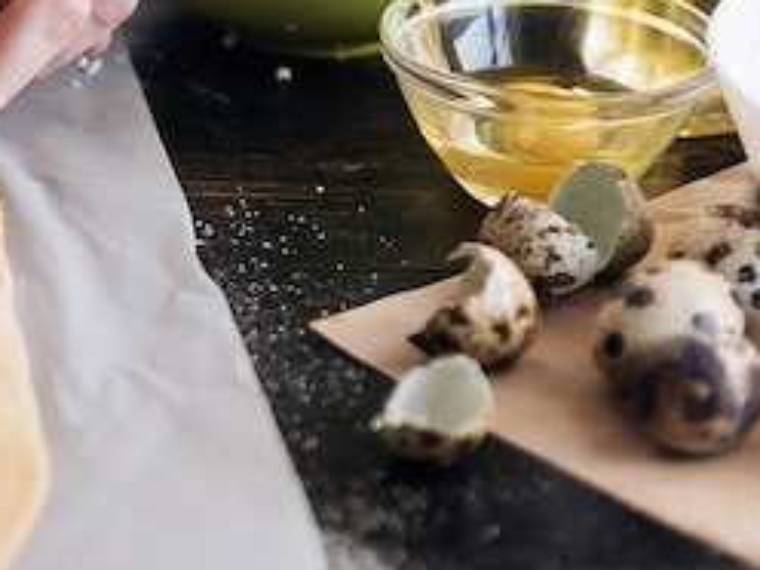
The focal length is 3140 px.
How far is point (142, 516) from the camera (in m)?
0.977
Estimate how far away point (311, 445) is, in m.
1.014
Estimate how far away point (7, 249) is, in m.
1.125
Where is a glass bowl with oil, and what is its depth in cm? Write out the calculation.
Pixel: (547, 75)
Endpoints: (390, 68), (715, 78)
Size in pixels = √((715 − 390)² + (78 − 68)²) = 325 px
Physical size ≈ 12.1 cm
Distance from the camera = focal length × physical size ÷ size in pixels = 3140 × 12.1 ÷ 325 = 116.9 cm
